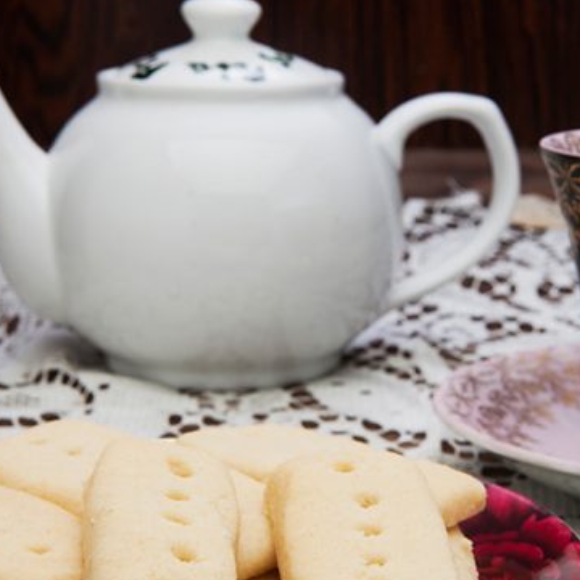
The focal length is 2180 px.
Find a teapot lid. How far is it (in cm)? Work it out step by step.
Pixel: (221, 58)
Opposite edges: (99, 74), (337, 71)
Apparent size = √((337 − 99)² + (74 − 71)²) = 238 px
True size ≈ 6.9 cm
Distance from the camera = focal length × true size / apparent size = 2180 × 6.9 / 238 = 63.2 cm
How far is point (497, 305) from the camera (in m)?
0.73
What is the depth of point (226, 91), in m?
0.62
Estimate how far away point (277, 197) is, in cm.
61.2
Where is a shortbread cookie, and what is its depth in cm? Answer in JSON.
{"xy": [74, 463], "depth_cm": 47.2}
